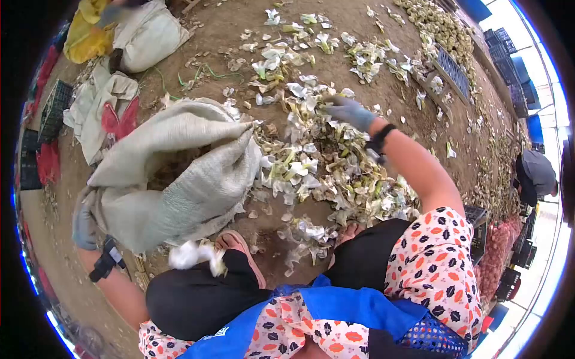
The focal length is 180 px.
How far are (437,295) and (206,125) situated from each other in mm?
423

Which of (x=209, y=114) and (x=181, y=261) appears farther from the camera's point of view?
(x=209, y=114)

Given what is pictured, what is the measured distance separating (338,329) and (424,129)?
901 mm

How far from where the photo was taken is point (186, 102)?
370 mm

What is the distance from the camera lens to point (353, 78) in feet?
2.10

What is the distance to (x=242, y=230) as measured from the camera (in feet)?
1.95

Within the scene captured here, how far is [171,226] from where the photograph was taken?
0.994ft

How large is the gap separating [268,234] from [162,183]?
380 millimetres

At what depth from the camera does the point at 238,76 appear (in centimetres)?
58.9

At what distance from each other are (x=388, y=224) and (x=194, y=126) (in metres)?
0.41

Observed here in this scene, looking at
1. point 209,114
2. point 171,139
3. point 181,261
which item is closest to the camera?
point 181,261

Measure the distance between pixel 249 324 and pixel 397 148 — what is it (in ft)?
1.28

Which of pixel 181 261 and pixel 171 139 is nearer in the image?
pixel 181 261

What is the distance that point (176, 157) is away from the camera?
410 mm

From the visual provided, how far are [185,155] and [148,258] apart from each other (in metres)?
0.56

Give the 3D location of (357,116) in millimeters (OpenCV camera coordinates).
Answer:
(142, -149, 390)

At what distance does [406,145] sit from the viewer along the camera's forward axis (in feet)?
1.02

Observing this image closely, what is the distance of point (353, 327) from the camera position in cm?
12.4

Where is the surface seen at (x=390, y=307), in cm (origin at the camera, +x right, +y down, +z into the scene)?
(10.3, 13.8, 14.6)

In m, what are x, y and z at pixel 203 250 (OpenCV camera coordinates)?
(-0.164, 0.123, 0.280)

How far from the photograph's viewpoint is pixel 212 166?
32.8 centimetres

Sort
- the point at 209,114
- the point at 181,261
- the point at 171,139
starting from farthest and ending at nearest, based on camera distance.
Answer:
the point at 209,114, the point at 171,139, the point at 181,261
